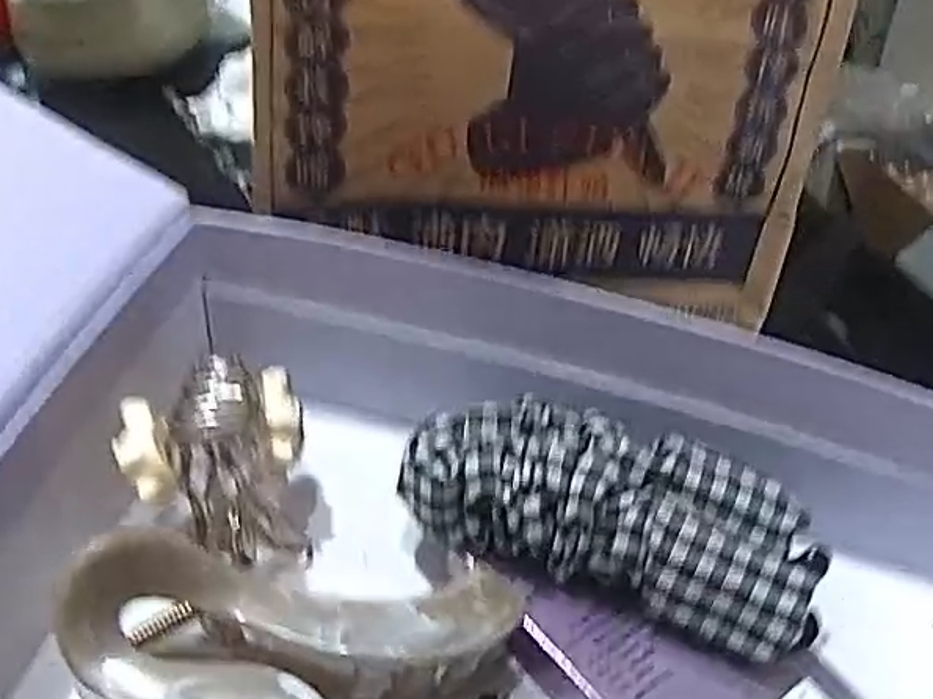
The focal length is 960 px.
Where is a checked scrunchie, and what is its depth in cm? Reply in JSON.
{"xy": [709, 543], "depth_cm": 18.8}
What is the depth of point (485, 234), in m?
0.250
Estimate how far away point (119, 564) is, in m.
0.174
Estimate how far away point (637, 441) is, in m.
0.230
